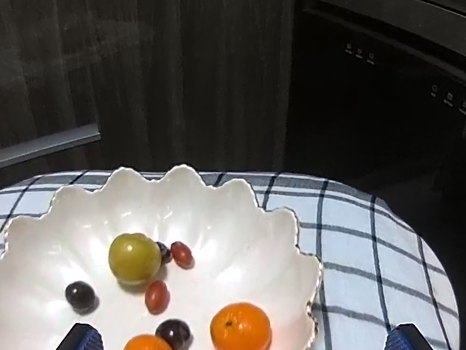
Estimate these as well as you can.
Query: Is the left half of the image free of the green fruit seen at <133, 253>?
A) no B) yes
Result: A)
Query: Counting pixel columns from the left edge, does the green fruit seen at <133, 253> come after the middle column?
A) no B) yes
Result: A)
